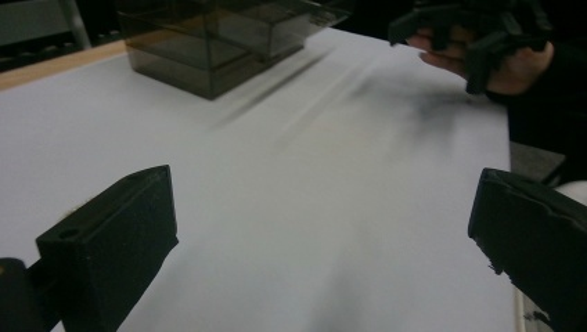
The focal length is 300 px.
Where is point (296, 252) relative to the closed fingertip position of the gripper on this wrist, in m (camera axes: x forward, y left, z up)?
(0.091, 0.007, -0.051)

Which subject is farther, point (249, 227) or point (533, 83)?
point (533, 83)

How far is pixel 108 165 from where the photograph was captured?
254 millimetres

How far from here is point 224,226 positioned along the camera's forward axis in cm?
21.7

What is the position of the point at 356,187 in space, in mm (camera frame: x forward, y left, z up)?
(258, -54, -18)

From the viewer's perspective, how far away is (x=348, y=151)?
0.975 ft

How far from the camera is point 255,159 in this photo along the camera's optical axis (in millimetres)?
276

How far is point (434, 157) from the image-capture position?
301 millimetres

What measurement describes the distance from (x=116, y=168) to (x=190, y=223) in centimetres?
9.3

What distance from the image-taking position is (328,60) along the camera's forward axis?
0.47m

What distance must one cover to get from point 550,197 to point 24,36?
2.01 m

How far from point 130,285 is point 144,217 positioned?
0.62 inches

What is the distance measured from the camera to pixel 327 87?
0.40m

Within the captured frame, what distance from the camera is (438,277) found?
0.20 metres

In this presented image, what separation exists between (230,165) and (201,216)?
0.197 ft

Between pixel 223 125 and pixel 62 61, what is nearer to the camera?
pixel 223 125

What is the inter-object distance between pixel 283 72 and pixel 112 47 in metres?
0.29

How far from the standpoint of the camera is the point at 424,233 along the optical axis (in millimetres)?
226

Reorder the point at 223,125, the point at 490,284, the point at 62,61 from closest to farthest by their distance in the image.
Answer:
1. the point at 490,284
2. the point at 223,125
3. the point at 62,61

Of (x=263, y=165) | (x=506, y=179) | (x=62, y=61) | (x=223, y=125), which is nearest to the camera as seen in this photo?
(x=506, y=179)

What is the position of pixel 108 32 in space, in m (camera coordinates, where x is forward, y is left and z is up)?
(1.976, 1.227, 0.888)

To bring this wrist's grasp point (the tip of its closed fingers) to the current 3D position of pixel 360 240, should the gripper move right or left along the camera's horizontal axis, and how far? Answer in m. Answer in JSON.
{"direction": "right", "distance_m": 0.039}

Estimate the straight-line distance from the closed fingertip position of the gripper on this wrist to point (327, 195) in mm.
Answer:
137

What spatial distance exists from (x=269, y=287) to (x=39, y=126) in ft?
0.90

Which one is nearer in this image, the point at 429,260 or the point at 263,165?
the point at 429,260

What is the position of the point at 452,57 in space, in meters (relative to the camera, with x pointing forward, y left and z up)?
(0.354, -0.188, 0.129)

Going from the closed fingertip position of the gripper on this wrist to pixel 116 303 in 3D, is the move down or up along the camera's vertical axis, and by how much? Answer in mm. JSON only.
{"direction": "down", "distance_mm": 22}
